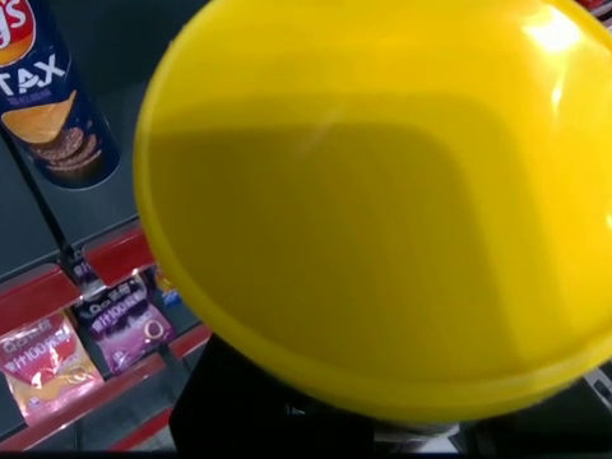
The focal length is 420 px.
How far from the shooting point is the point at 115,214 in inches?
14.31

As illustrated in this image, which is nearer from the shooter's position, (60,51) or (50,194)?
(60,51)

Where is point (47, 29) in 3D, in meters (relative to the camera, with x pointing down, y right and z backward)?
(-0.117, -0.150, -0.258)

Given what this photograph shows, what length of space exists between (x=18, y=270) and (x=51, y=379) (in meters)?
0.425

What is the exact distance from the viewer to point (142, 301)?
28.73 inches

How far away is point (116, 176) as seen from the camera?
379 mm

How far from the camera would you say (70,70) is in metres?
0.287

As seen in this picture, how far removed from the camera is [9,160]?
38.2cm

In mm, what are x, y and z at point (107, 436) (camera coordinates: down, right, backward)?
(479, -455, -995)

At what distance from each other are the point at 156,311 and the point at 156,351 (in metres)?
0.065

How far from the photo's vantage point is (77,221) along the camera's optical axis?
0.360m

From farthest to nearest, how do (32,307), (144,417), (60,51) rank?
(144,417) > (32,307) > (60,51)

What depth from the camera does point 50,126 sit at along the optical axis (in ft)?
0.995

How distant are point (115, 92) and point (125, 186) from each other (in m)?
0.109

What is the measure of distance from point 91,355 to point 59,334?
57 millimetres

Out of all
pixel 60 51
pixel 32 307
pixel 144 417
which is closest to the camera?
pixel 60 51

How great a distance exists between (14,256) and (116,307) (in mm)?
402

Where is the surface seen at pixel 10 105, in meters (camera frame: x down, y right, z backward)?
(-0.078, -0.186, -0.279)

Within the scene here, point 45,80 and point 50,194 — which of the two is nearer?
point 45,80

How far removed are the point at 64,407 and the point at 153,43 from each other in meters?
0.563

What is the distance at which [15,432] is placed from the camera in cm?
65.3

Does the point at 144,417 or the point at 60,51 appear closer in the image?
the point at 60,51

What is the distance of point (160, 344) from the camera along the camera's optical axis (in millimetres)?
715
